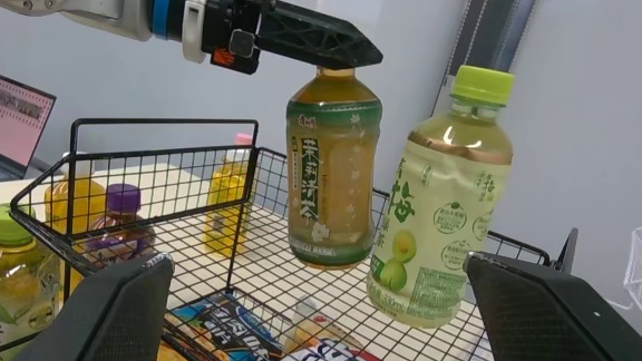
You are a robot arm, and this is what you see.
how wide would u say the lime cap @ 483,85 is 0.016 m
For the green-capped bottle @ 454,171, is its width over 0.03 m? yes
Of the lime cap @ 483,85 and the purple-capped bottle @ 124,245, which has the smaller depth? the lime cap
real length of the green-capped bottle @ 454,171? 0.144 m
Compute the real length of the lime cap @ 483,85. 0.027 m
For this photo, is the laptop @ 2,117 or the green-capped bottle @ 454,171 closer to the camera? the green-capped bottle
